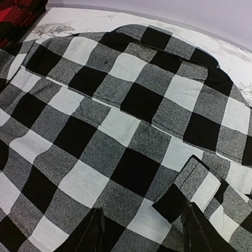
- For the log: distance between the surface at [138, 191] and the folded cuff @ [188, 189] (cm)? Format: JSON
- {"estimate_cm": 5.1}
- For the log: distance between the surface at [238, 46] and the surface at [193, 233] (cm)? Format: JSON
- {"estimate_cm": 30.9}
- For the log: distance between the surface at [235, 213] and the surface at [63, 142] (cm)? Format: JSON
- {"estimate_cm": 20.9}
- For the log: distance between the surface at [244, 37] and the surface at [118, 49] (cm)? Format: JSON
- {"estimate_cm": 22.6}
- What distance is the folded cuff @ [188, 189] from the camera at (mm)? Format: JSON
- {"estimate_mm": 166}
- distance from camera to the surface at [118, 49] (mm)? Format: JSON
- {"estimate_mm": 233}
